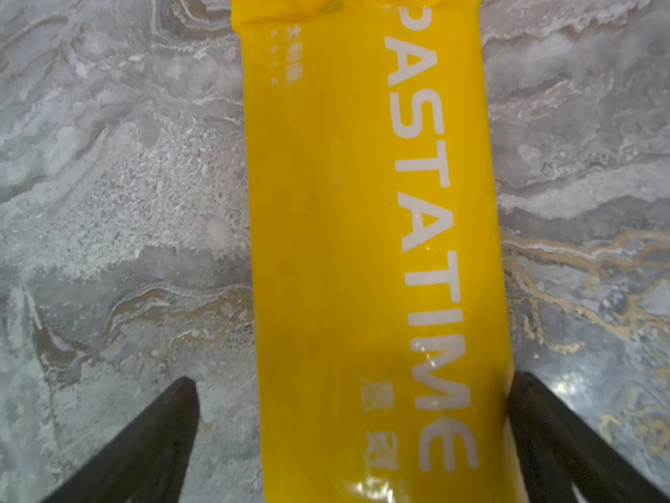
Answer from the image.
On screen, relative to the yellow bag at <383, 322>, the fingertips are lower.
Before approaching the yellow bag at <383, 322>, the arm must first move 11mm to the right and 17mm up.
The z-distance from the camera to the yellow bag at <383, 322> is 95mm.
